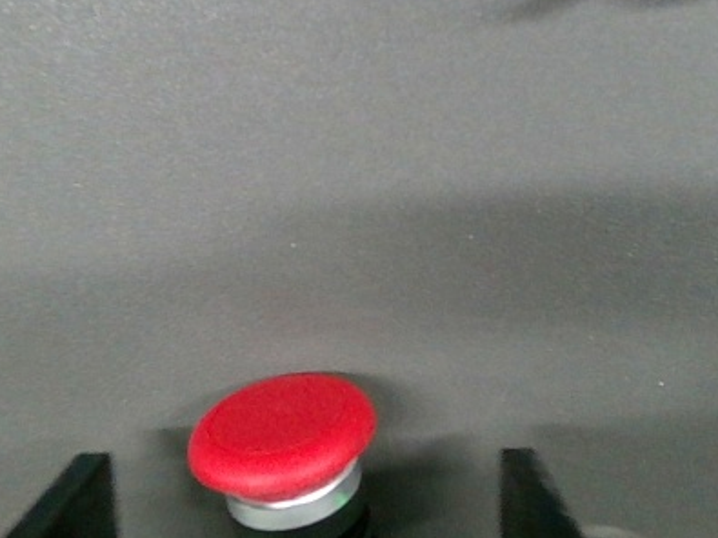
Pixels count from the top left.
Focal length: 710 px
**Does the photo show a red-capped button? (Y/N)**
Y.

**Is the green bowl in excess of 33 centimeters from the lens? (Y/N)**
Not in this picture.

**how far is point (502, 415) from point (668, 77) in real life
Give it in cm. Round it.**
Approximately 8 centimeters.

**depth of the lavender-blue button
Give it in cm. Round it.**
Not found.

